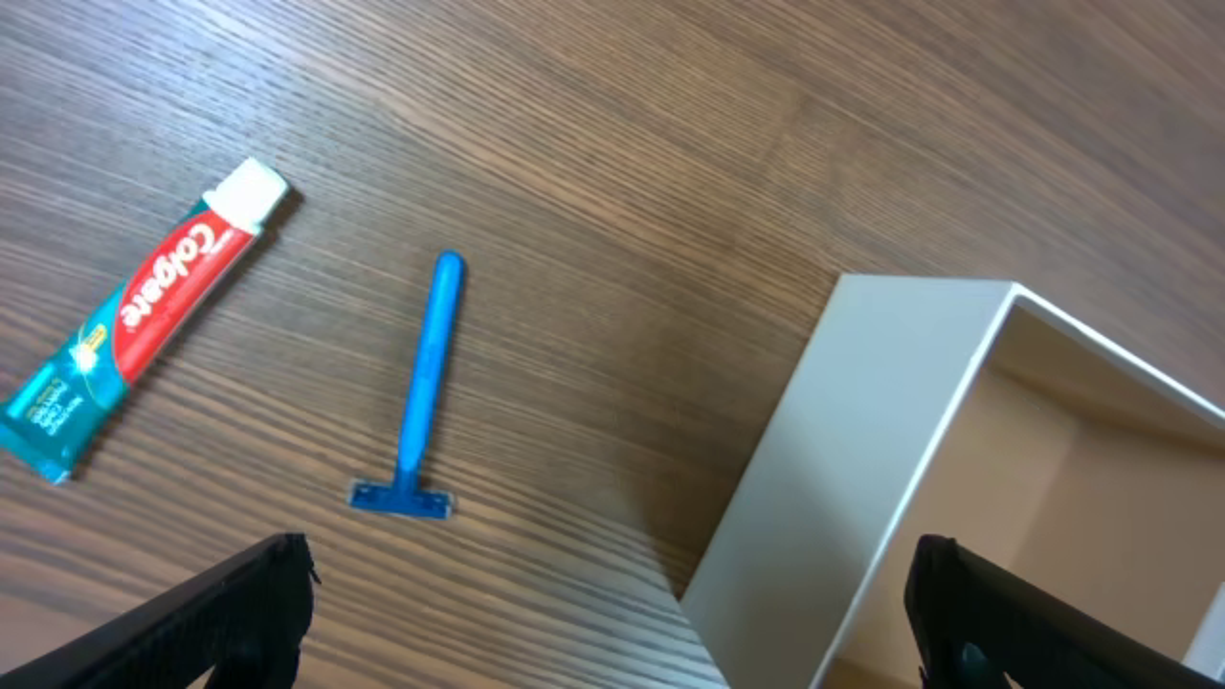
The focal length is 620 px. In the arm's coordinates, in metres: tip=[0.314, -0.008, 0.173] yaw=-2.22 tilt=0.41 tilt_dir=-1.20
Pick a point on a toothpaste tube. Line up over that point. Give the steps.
Toothpaste tube: at (58, 410)
Where the gripper would land: (518, 375)
Offset right in the image ≈ -0.170 m
Offset up in the image ≈ -0.007 m
Image right, in the arm's axes = (cos(yaw), sin(yaw)) = (cos(-2.22), sin(-2.22)) = (-0.605, -0.797)
Image up, in the arm's axes = (-sin(yaw), cos(yaw)) = (0.797, -0.605)
Move = offset right · image right + offset up · image up = -0.170 · (-0.605, -0.797) + (-0.007) · (0.797, -0.605) = (0.097, 0.140) m
New position = tip + move = (0.314, -0.008) + (0.097, 0.140) = (0.411, 0.132) m
Distance to move = √(0.097² + 0.140²) = 0.170 m
Lined up before the move (within 0.02 m)? 0.170 ≥ 0.02, so no
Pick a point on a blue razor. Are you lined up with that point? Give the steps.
Blue razor: at (397, 498)
Where the gripper would land: (518, 375)
Offset right in the image ≈ -0.052 m
Offset up in the image ≈ -0.049 m
Image right, in the arm's axes = (cos(yaw), sin(yaw)) = (cos(-2.22), sin(-2.22)) = (-0.605, -0.797)
Image up, in the arm's axes = (-sin(yaw), cos(yaw)) = (0.797, -0.605)
Move = offset right · image right + offset up · image up = -0.052 · (-0.605, -0.797) + (-0.049) · (0.797, -0.605) = (-0.008, 0.071) m
New position = tip + move = (0.314, -0.008) + (-0.008, 0.071) = (0.306, 0.063) m
Distance to move = √((-0.008)² + 0.071²) = 0.071 m
Lined up (within 0.02 m)? 0.071 ≥ 0.02, so no
